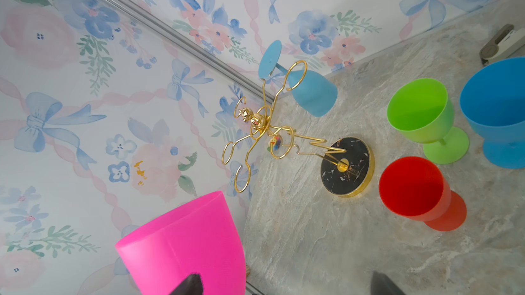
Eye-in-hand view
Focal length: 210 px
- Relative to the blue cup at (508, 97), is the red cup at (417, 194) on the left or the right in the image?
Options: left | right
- left
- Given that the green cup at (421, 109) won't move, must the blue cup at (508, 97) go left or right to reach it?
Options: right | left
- left
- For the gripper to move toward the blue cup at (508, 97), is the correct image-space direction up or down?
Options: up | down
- up
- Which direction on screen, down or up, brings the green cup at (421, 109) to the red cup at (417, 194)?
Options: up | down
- down
